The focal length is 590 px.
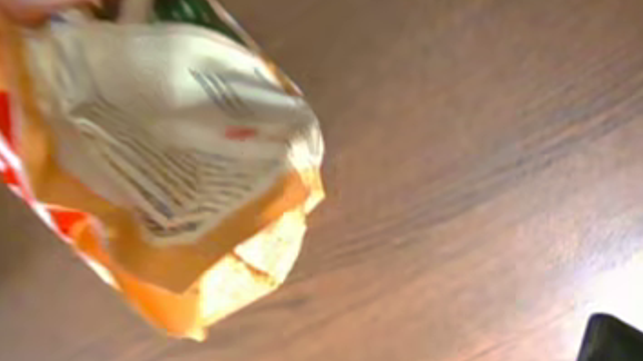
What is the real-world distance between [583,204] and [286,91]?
17.8 centimetres

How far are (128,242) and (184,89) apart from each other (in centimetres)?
8.1

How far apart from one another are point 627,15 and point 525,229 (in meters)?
0.13

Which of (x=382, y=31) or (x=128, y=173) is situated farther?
(x=382, y=31)

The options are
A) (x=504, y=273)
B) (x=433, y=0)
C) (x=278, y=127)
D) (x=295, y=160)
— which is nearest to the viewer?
(x=295, y=160)

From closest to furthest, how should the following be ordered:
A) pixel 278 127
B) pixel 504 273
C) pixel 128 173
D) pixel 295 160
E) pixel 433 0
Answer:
pixel 128 173 → pixel 295 160 → pixel 278 127 → pixel 433 0 → pixel 504 273

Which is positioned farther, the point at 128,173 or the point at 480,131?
the point at 480,131

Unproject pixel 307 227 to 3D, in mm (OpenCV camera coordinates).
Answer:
(-9, 27, 347)

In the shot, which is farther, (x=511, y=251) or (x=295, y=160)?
(x=511, y=251)

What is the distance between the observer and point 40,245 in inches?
14.25

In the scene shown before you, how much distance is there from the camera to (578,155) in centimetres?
32.9

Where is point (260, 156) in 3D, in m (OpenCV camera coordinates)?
(-0.022, -0.009, 0.211)

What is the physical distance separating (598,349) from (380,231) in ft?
0.82

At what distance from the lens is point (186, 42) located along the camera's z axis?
24.5 cm

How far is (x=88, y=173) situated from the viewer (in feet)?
0.61

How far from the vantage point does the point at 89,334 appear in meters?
0.37

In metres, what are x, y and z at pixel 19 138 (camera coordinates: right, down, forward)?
(-0.099, -0.014, 0.185)

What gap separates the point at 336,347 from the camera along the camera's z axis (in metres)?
0.36

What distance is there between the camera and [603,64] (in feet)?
1.05

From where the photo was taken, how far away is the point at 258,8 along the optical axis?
1.076ft

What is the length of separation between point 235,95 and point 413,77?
12.0 cm

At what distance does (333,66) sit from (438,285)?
0.14 metres

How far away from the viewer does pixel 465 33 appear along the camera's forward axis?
0.32 metres
